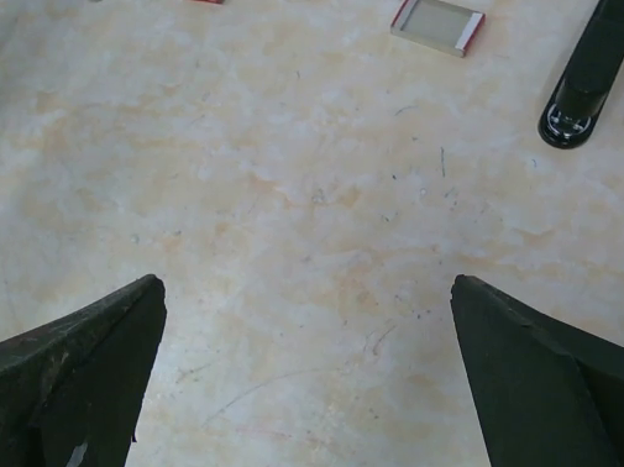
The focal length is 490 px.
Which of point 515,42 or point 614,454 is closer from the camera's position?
point 614,454

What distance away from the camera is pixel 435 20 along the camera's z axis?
39.9cm

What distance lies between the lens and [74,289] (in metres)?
0.438

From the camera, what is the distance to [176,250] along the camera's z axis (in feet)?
1.372

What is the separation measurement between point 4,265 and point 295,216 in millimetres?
295

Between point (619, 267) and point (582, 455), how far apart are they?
288 mm

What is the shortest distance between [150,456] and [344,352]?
0.173 metres

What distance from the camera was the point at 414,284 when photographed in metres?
0.354

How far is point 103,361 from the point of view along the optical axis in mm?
107

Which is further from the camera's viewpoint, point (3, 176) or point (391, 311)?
point (3, 176)

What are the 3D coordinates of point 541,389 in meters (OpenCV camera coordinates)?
(0.044, 0.030, 0.092)

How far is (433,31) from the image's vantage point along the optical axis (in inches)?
15.63

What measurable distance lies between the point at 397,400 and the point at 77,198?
0.343m

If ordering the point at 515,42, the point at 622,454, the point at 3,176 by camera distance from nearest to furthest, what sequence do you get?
the point at 622,454
the point at 515,42
the point at 3,176

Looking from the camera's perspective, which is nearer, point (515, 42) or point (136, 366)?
point (136, 366)

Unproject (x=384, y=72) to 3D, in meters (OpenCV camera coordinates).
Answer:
(0.062, -0.136, 0.402)

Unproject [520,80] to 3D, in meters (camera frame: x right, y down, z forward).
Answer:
(0.162, -0.119, 0.367)

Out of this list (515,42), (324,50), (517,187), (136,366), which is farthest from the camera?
(324,50)

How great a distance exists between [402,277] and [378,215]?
51mm

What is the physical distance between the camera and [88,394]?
10.0 cm

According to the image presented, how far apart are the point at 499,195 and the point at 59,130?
425 millimetres

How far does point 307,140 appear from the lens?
408 mm

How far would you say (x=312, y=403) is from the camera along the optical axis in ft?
1.162
